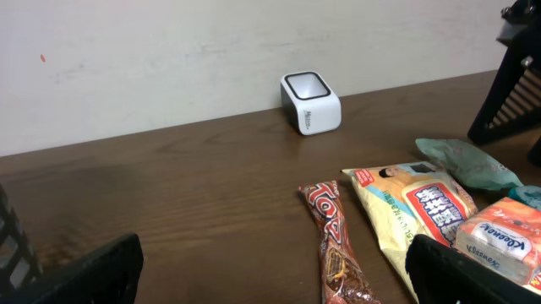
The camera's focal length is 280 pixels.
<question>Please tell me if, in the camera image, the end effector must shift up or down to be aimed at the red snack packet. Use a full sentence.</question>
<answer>To point right at the red snack packet, the image-frame shift for the gripper is down.</answer>
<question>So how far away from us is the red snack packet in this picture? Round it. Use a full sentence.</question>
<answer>Seen from the camera, the red snack packet lies at a depth of 9 in.</answer>
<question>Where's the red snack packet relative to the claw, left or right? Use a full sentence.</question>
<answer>In the photo, the red snack packet is found to the right of the gripper.</answer>
